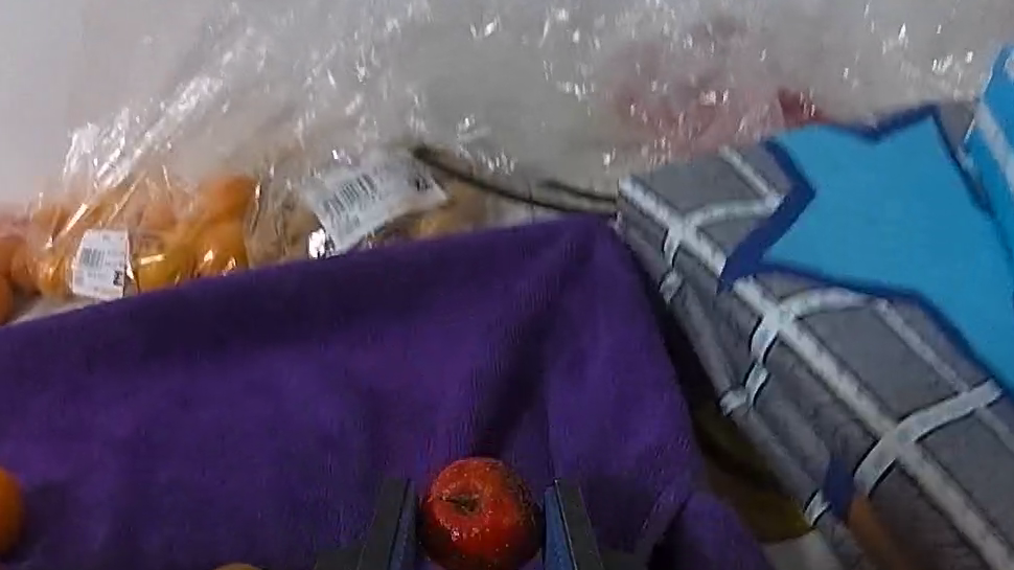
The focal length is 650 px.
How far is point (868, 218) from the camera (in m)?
0.177
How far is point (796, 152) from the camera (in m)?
0.199
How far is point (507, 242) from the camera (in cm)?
21.7
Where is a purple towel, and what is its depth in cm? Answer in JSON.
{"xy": [181, 433], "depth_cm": 22.1}
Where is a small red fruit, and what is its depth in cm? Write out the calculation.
Position in the image: (477, 508)
Edges: (436, 478), (522, 564)
Apparent span = √((522 − 436)² + (564 − 478)²) = 122 px
Actual span ≈ 2.3 cm
Depth = focal length × actual span / apparent span = 650 × 2.3 / 122 = 12.3 cm
